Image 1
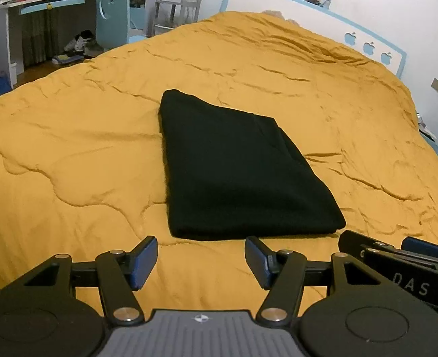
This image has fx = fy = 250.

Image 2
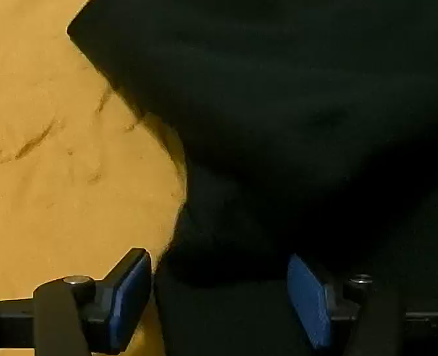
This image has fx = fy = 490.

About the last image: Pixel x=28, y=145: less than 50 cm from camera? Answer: yes
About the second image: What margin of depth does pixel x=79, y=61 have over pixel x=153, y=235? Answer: 10.1 cm
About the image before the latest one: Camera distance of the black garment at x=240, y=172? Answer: 32.7 cm
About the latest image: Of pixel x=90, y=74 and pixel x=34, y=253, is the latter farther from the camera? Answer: no
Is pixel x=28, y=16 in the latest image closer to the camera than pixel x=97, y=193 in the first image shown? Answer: no
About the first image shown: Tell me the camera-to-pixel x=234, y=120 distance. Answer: 46.5 cm
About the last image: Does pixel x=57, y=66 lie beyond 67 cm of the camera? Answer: no
